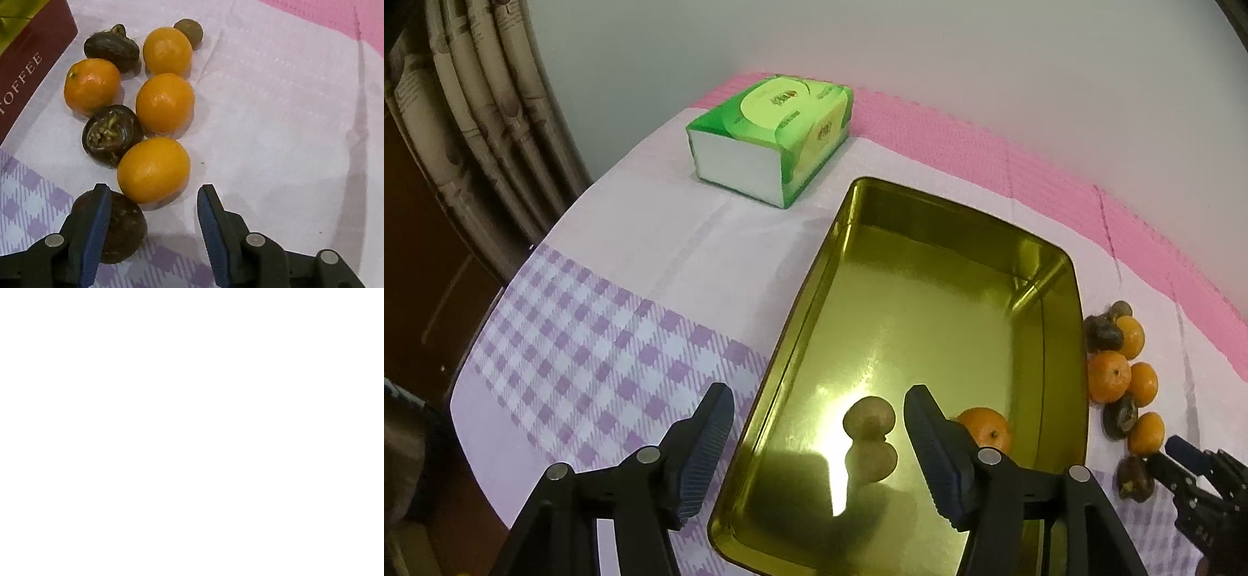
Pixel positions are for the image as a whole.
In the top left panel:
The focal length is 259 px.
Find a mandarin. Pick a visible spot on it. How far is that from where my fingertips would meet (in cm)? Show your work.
Where the fingertips would meet: at (155, 196), depth ≈ 12.9 cm
Mandarin: at (154, 170), depth ≈ 13.0 cm
Ahead = object depth - fingertip depth = 13.0 - 12.9 = 0.1 cm
Right of the fingertips ≈ -0.1 cm
Down from the fingertips ≈ -1.3 cm
Total distance = sqrt(ahead^2 + right^2 + down^2) = sqrt(0.1^2 + (-0.1)^2 + (-1.3)^2) = 1.3 cm
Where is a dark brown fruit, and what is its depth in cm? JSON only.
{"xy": [124, 233], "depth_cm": 12.2}
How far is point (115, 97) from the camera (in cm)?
17.2
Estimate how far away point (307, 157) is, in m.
0.153
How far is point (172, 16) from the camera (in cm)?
23.2
